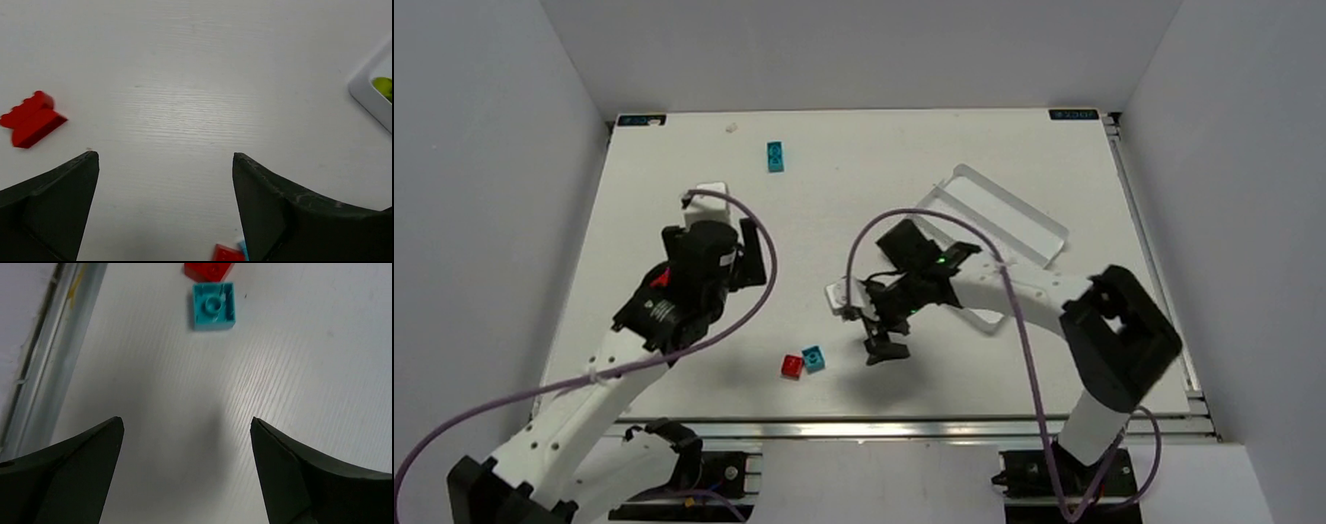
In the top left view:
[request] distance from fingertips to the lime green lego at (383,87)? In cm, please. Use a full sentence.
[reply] The lime green lego at (383,87) is located 33.9 cm from the end effector's fingertips.
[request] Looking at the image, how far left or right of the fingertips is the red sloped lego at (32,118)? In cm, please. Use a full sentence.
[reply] The side-to-side move that centers the gripper on the red sloped lego at (32,118) is 16.2 cm to the left.
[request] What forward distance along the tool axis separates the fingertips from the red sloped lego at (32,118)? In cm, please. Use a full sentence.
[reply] Measured along the approach axis, the fingertips are short of the red sloped lego at (32,118) by 12.0 cm.
